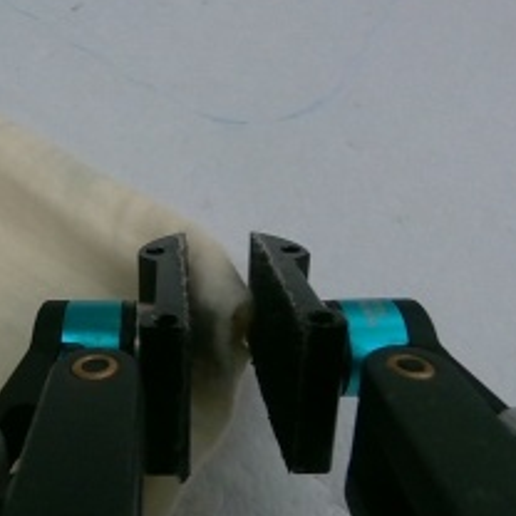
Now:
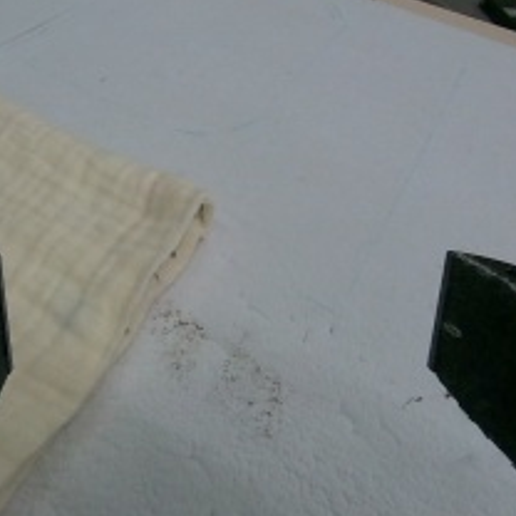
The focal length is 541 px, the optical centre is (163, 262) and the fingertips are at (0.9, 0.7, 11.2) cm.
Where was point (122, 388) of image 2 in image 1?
out of view
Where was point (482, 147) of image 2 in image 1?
out of view
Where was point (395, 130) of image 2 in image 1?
out of view
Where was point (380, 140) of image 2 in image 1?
[514, 148]
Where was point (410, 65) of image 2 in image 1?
out of view
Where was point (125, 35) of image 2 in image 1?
out of view
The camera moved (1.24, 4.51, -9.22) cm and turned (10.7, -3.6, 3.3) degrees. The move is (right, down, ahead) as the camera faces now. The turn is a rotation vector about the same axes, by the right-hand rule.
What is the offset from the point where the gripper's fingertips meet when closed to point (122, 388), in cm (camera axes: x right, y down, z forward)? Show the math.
In image 1: out of view, so can't triangulate
Depth by eye ≈ 15.9 cm
Right of the camera = (x - centre x) · depth / focal length = (122 - 163) · 15.9 / 541 = -1.2 cm
Down from the camera = (y - centre y) · depth / focal length = (388 - 262) · 15.9 / 541 = 3.7 cm
Offset = (right, down, depth) - fingertips = (-1.2, 3.7, 15.9) - (0.9, 0.7, 11.2) = (-2.1, 3.0, 4.7) cm
Between the fingers? no
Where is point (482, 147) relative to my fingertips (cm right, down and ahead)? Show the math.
In image 1: out of view, so can't triangulate
Depth by eye ≈ 25.1 cm
Right of the camera = (x - centre x) · depth / focal length = (482 - 163) · 25.1 / 541 = 14.8 cm
Down from the camera = (y - centre y) · depth / focal length = (147 - 262) · 25.1 / 541 = -5.3 cm
Offset = (right, down, depth) - fingertips = (14.8, -5.3, 25.1) - (0.9, 0.7, 11.2) = (13.9, -6.0, 13.9) cm
Between the fingers? no
